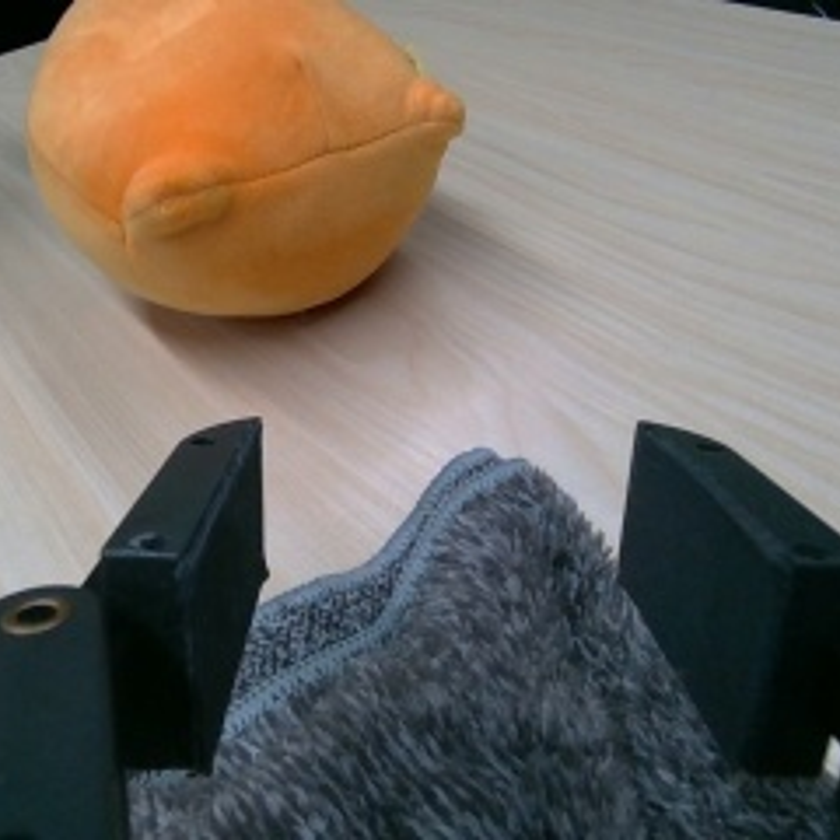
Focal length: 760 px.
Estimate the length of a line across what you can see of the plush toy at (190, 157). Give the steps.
Physical span ≈ 12.3 cm
Endpoints: (33, 157), (442, 157)
Span in pixels = 442 - 33 = 409 px
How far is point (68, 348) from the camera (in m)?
0.275
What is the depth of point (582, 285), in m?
0.267
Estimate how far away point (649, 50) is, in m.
0.417
